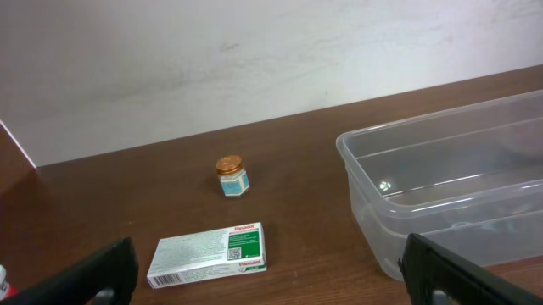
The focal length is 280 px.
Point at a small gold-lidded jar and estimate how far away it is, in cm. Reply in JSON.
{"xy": [231, 169], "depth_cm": 38.7}
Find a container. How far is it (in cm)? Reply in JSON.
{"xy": [444, 166], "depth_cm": 32.1}
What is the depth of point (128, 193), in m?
0.474
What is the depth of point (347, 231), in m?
0.316
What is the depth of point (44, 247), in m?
0.392
